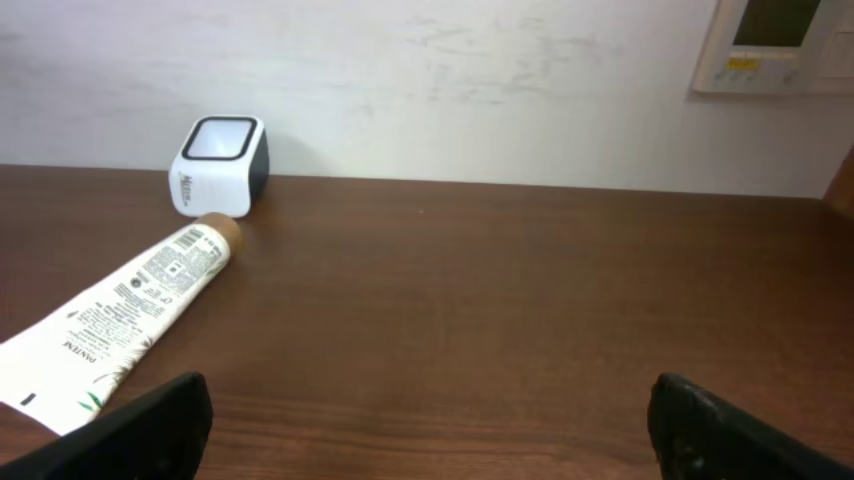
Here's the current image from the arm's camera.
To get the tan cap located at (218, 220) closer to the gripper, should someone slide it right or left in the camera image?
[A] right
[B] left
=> A
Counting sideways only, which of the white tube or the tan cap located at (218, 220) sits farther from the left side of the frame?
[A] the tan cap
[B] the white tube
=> A
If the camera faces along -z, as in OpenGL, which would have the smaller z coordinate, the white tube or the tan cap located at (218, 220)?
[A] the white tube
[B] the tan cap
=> B
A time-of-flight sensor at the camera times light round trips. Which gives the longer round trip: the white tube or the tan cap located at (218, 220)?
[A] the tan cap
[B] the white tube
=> A
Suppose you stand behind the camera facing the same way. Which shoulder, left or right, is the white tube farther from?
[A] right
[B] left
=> A
